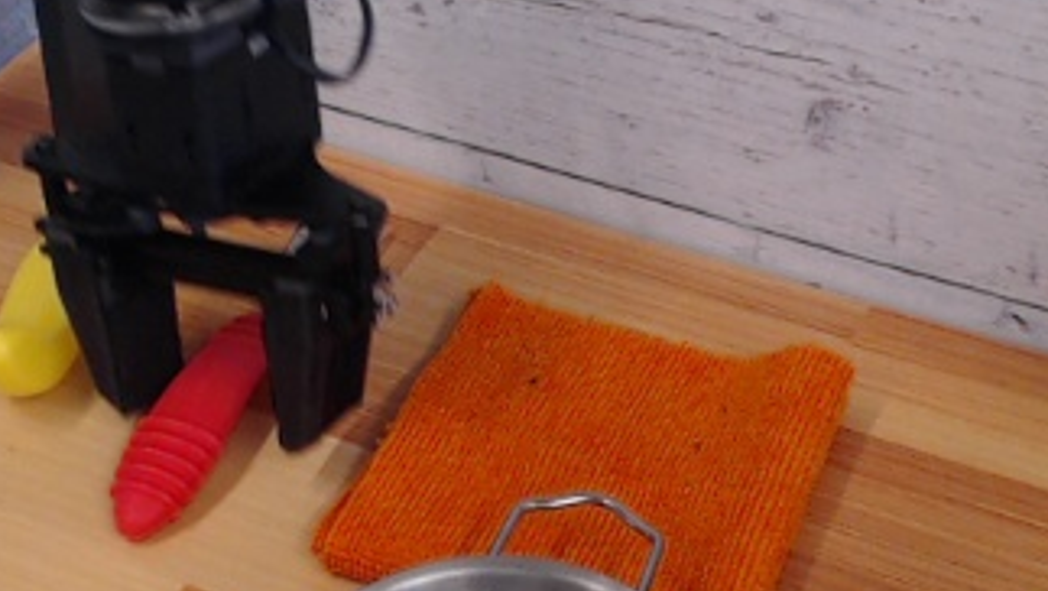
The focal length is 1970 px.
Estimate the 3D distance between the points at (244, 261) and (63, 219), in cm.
5.1
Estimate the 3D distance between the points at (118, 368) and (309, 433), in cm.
6.0
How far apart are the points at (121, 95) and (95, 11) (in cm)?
2.3
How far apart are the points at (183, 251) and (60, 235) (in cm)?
3.2
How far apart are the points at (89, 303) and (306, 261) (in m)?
0.07
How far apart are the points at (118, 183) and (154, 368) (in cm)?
6.4
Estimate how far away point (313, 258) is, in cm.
45.7
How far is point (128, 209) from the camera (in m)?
0.50
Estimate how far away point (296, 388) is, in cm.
47.1
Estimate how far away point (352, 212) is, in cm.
44.7
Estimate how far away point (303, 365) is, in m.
0.47
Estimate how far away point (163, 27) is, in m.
0.43
